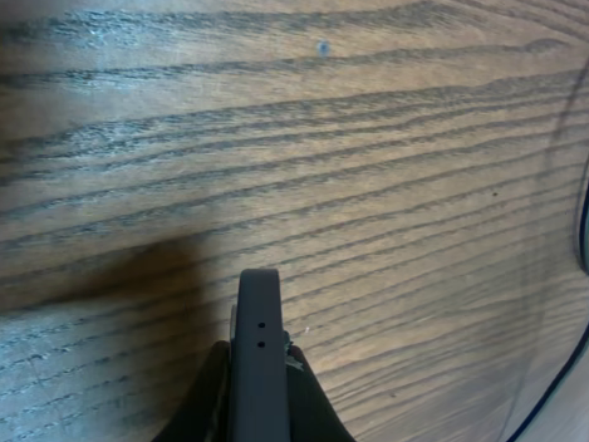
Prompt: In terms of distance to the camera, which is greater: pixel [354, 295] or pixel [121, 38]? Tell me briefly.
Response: Pixel [354, 295], by depth.

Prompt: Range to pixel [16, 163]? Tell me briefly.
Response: Around 0.076 meters.

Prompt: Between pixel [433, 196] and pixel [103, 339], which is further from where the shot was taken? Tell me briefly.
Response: Probably pixel [433, 196].

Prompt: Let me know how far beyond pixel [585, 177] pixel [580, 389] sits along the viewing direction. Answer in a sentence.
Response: That's about 0.143 meters.

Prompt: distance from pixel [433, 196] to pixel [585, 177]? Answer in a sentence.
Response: It comes to 0.132 meters.

